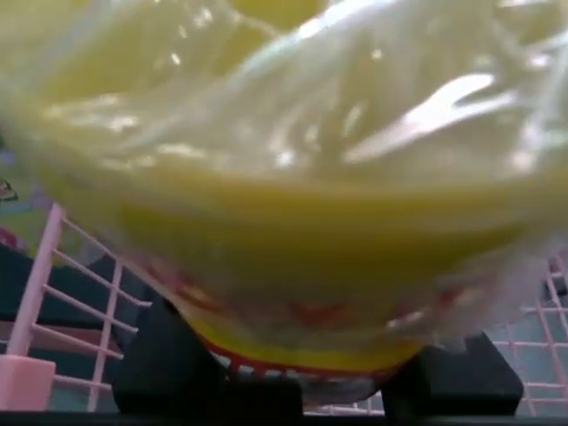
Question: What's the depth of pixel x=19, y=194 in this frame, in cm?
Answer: 33.6 cm

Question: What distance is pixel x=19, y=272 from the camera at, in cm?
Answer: 44.6 cm

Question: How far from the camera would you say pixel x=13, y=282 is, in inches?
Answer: 17.4 in

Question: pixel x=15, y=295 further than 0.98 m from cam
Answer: no

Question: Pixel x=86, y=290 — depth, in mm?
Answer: 418 mm

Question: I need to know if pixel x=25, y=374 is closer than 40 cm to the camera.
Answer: yes

